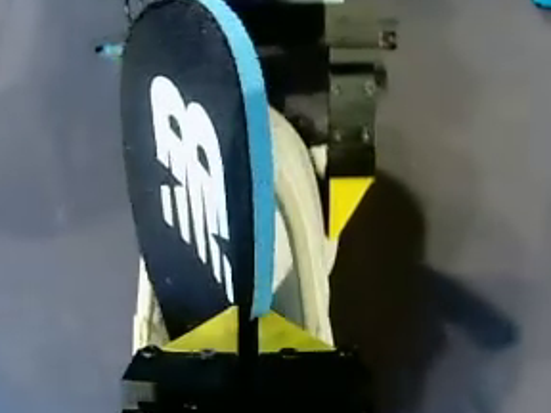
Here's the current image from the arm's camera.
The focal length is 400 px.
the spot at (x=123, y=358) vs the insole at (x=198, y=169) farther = The spot at (x=123, y=358)
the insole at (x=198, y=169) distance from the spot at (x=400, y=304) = 6.6 in
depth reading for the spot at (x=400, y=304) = 8.8 in
